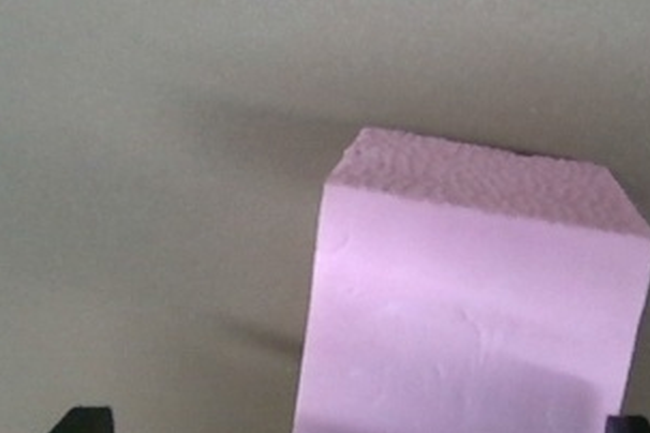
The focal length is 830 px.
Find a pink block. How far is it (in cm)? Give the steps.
Location: (479, 290)
Edges: (311, 307), (626, 363)
Size in pixels = √((626 - 311)² + (363 - 307)²) = 320 px
True size ≈ 5.9 cm
Distance = focal length · true size / size in pixels = 830 · 5.9 / 320 = 15.3 cm
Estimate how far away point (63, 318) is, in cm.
22.0
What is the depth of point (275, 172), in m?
0.21
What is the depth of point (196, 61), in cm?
20.5
